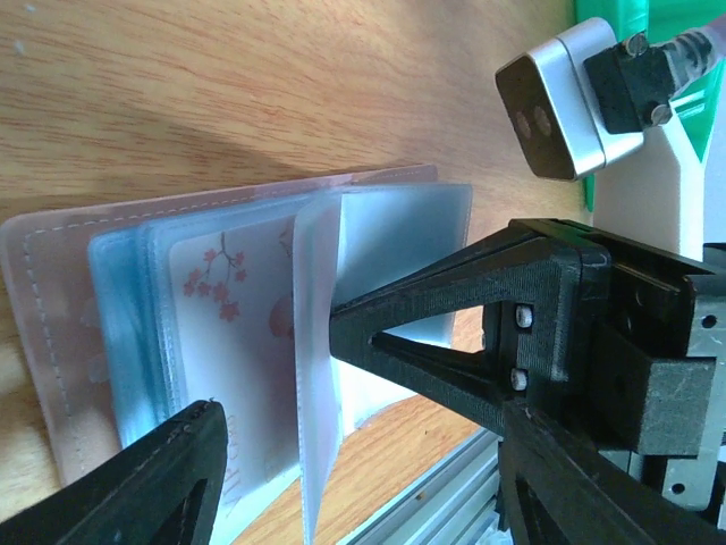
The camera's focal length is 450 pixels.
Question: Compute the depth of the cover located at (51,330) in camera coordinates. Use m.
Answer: 0.093

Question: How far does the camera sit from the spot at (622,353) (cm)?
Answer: 11.3

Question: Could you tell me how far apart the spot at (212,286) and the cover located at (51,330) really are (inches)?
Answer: 1.3

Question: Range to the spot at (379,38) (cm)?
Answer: 15.5

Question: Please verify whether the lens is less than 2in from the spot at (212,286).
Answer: Nope.

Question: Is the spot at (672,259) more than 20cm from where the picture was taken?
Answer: Nope.

